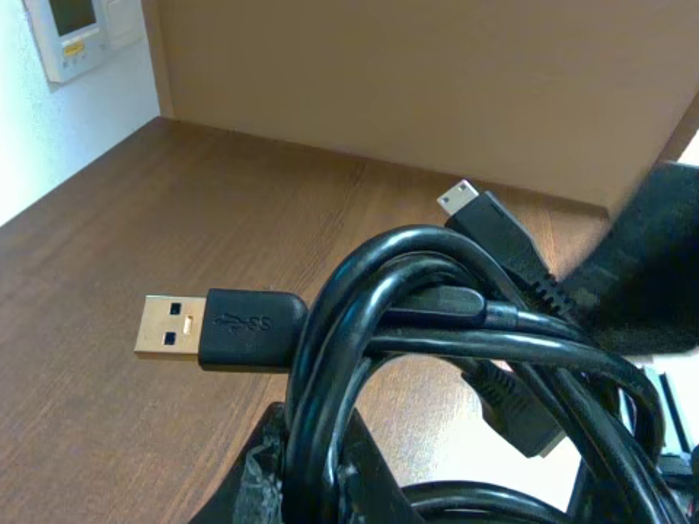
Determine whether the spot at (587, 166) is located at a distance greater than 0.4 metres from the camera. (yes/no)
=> Yes.
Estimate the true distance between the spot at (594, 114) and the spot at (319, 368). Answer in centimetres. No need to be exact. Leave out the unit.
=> 75
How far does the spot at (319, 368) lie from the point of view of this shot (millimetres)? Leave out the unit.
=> 83
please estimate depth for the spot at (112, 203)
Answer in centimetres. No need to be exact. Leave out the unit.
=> 66
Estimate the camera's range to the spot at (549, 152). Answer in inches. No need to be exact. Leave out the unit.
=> 30
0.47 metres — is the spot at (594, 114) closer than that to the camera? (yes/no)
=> No.
